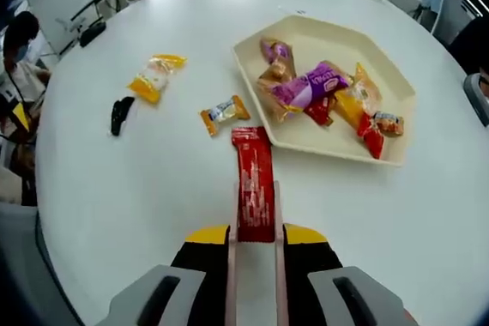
* **width (the red snack bar at (x=250, y=141)):** 24 mm
* **closer to viewer the yellow snack at (x=361, y=98) vs the cream hexagonal tray at (x=317, y=40):** The yellow snack
* **depth to the red snack bar at (x=250, y=141):** 150 mm
